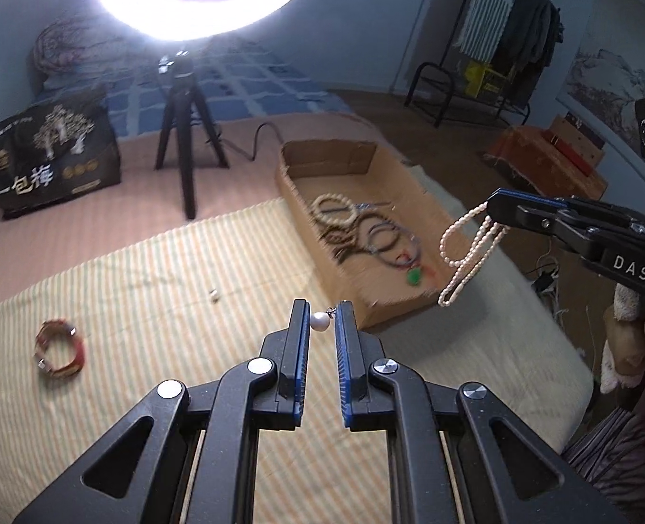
camera-to-small loose bead seen at [214, 295] distance ... 278 millimeters.
distance camera to the single white pearl seen at [319, 321] ... 122 millimeters.
distance between the striped cloth seen at [139, 297] and the surface at [499, 151] ... 1775 millimeters.
